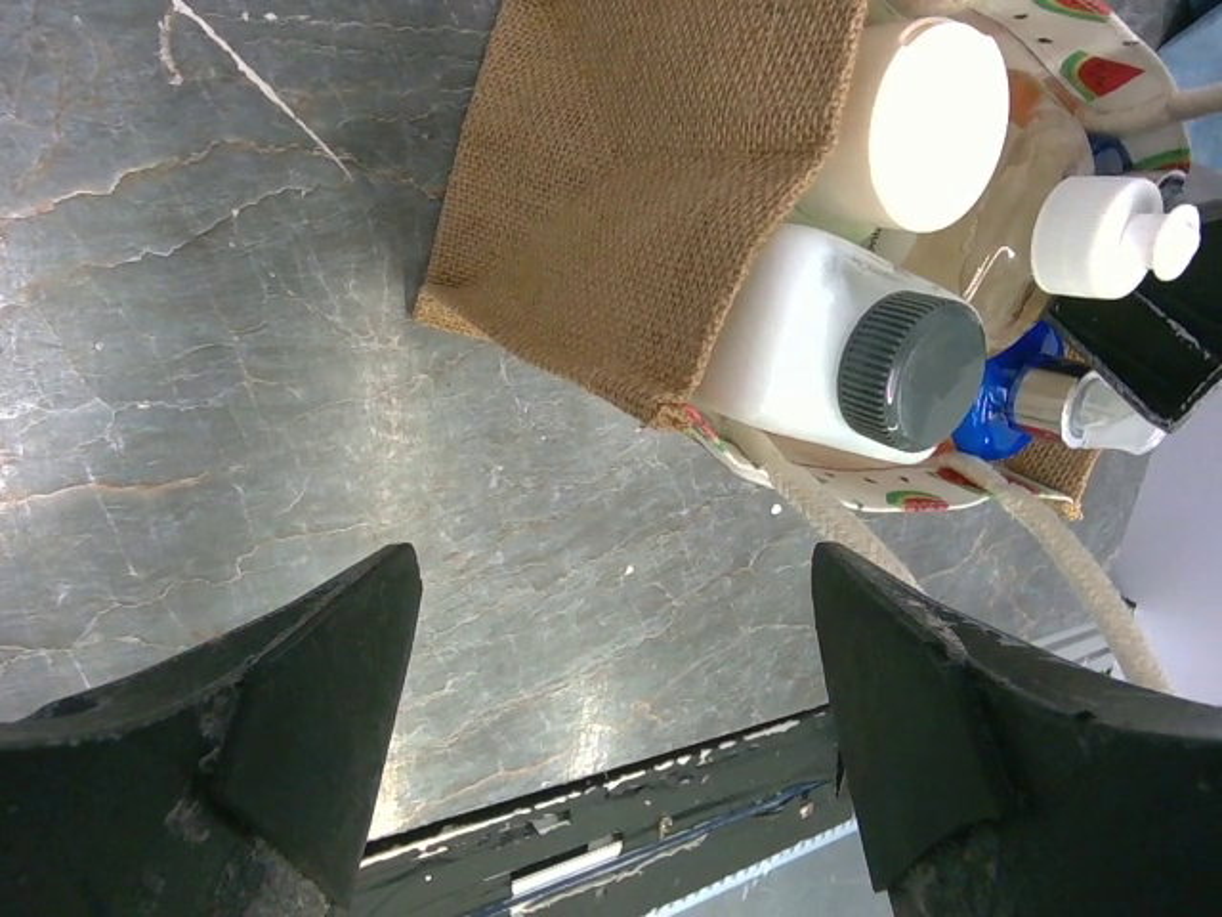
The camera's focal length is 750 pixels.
Let me know whether the white bottle @ [842, 352] exceeds 2.9 centimetres in width.
A. Yes
B. No
A.
What size is the white bottle @ [842, 352] along its longest edge?
A. 2 centimetres
B. 3 centimetres
C. 11 centimetres
D. 6 centimetres
D.
